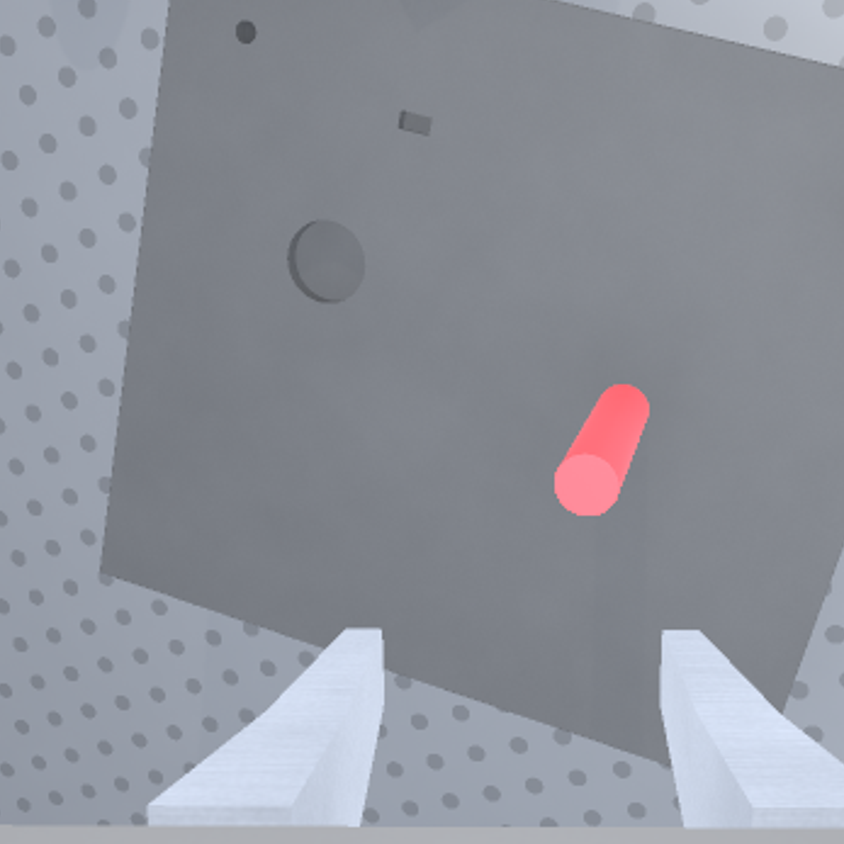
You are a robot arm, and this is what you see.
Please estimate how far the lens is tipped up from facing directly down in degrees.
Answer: 24
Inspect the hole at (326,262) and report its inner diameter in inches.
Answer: 0.9
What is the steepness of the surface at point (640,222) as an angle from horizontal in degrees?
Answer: 0
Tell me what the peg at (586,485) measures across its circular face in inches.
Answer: 0.5
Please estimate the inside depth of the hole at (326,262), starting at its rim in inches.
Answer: 0.2
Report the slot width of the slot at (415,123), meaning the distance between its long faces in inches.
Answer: 0.2
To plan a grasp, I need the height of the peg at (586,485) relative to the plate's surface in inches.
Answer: 2.5
